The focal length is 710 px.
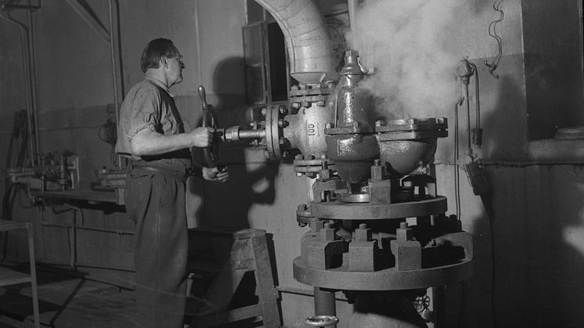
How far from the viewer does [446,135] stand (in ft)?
6.97

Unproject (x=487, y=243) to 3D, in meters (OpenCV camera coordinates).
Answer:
(0.83, 0.34, 3.01)

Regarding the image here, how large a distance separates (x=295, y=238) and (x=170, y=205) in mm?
913

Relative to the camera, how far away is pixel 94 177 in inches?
223

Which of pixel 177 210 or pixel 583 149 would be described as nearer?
pixel 583 149

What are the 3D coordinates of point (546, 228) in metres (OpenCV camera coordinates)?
(1.03, 0.26, 2.85)

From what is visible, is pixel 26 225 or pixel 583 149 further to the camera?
pixel 26 225

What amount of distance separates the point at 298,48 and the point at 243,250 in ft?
4.06

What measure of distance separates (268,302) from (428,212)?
2.03 meters

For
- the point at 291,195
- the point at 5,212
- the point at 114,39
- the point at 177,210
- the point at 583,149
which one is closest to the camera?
the point at 583,149

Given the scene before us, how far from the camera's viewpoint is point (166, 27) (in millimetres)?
4535

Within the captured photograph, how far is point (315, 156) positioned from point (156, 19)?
2297 millimetres

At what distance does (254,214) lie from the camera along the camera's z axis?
410 centimetres

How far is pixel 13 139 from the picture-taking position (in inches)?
269

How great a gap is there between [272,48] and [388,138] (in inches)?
89.8

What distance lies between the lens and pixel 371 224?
2139 mm

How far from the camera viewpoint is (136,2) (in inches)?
190

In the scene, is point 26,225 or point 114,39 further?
point 114,39

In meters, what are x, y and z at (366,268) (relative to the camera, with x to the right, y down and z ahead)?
(0.20, 0.28, 1.87)

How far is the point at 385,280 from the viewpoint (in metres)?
1.84

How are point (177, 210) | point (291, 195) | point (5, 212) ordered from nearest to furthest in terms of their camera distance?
1. point (177, 210)
2. point (291, 195)
3. point (5, 212)

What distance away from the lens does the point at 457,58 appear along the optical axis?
3.01 meters

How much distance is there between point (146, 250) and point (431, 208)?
1642 mm
